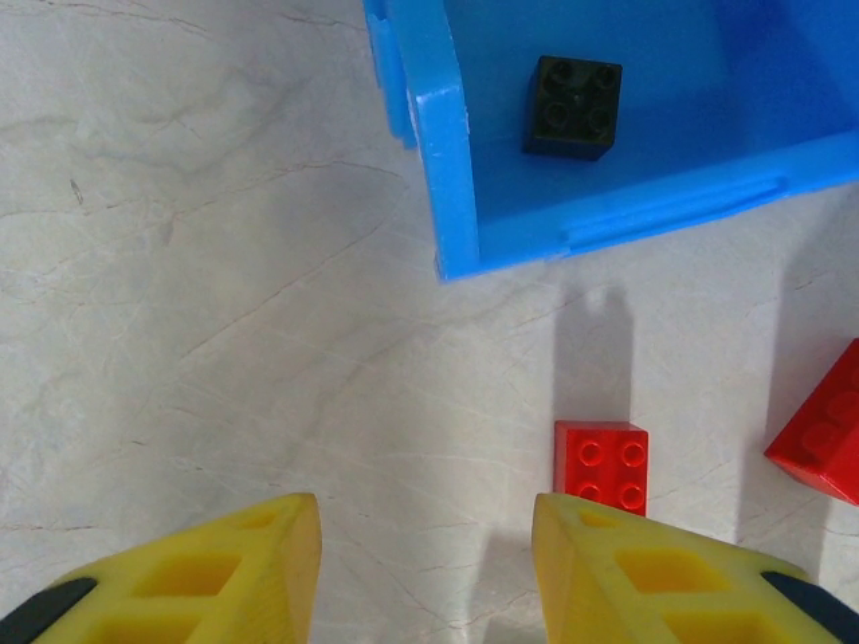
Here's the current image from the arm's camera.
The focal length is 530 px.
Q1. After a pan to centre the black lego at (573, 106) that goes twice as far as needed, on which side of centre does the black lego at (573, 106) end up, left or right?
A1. left

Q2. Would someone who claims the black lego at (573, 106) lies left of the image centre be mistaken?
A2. yes

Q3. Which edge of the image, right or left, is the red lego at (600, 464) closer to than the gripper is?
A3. right

